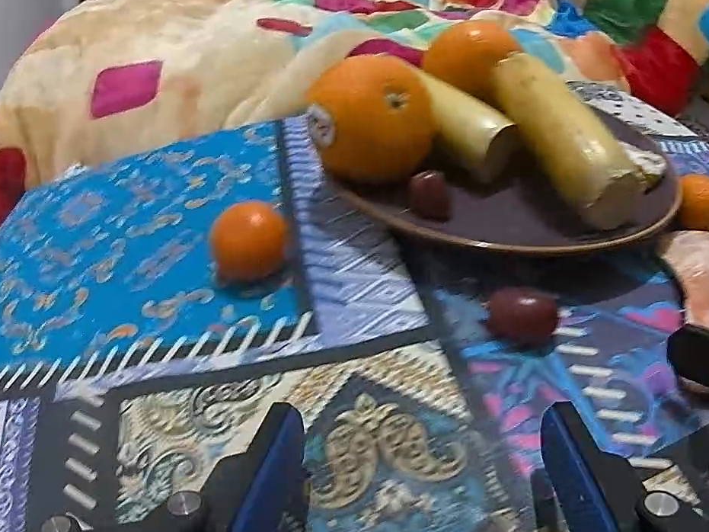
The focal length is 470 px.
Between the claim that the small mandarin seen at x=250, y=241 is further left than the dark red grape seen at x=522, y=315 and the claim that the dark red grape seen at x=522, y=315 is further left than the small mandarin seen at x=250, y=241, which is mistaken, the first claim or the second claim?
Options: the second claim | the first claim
the second claim
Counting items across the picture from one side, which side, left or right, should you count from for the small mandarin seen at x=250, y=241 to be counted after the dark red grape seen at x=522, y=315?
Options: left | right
right
